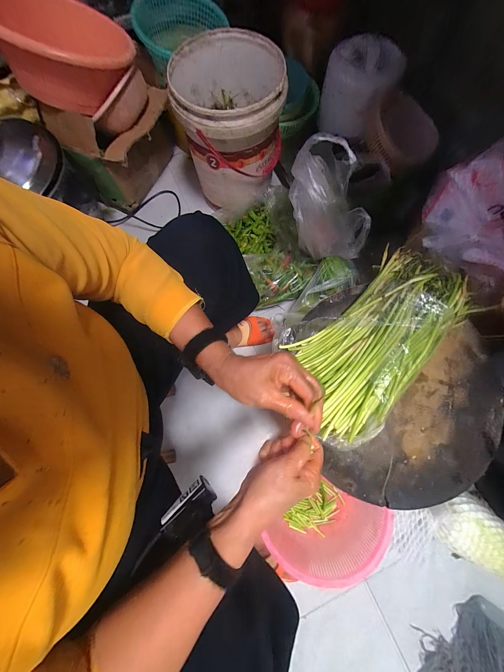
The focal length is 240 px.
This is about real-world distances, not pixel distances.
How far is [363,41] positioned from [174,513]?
44.05 inches

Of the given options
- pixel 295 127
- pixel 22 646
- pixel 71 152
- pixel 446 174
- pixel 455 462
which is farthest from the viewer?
pixel 295 127

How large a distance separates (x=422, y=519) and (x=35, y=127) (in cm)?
150.1

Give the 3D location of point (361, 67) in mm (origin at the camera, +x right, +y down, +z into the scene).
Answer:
(309, -759, 678)

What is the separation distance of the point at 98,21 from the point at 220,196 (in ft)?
1.61

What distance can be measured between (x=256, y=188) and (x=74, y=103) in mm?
555

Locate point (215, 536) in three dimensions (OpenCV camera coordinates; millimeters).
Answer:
(-41, 226, 270)

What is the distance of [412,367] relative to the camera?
437 millimetres

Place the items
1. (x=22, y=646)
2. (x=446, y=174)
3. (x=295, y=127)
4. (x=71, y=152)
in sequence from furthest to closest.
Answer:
1. (x=295, y=127)
2. (x=71, y=152)
3. (x=446, y=174)
4. (x=22, y=646)

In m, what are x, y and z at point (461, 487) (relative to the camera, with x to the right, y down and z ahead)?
(0.372, 0.269, 0.426)

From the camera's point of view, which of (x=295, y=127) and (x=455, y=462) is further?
(x=295, y=127)

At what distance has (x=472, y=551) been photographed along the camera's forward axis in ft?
1.86

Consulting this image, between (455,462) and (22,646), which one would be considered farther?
(455,462)

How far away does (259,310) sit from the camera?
83.9cm

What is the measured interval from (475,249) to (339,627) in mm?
982

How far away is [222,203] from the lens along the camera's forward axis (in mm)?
906

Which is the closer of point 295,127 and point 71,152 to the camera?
point 71,152

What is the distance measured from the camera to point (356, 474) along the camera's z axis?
1.435 feet

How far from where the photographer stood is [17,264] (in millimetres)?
181

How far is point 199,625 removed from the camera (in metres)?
0.24

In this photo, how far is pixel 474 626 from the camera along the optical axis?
60.9 centimetres

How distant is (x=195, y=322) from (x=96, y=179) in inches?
33.81

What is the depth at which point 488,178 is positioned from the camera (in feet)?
1.52
